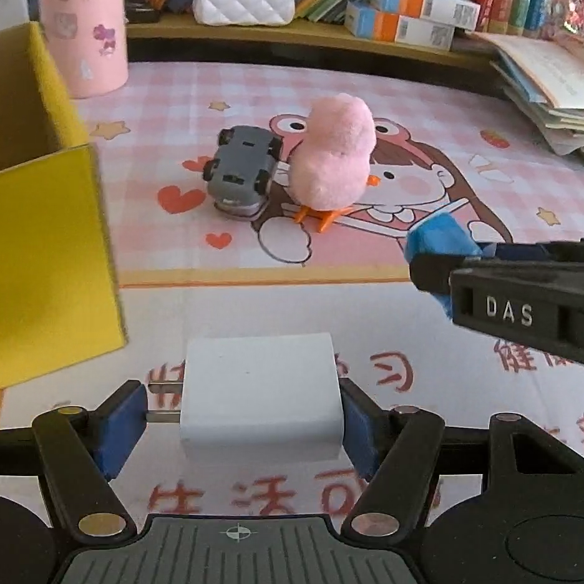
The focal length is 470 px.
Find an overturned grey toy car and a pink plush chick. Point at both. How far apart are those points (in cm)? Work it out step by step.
Overturned grey toy car: pixel (242, 167), depth ≈ 28.9 cm
Pink plush chick: pixel (332, 151), depth ≈ 27.7 cm
Difference across the image ≈ 5.6 cm
Depth difference = 28.9 − 27.7 = 1.2 cm
Distance = √(difference across the image² + depth difference²) = √(5.6² + 1.2²) = 5.7 cm
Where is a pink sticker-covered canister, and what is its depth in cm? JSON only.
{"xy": [82, 20], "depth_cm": 38.1}
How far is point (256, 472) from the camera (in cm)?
19.3
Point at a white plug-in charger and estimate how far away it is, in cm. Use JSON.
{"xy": [261, 395], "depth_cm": 12.6}
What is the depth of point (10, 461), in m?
0.084
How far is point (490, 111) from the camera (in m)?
0.509
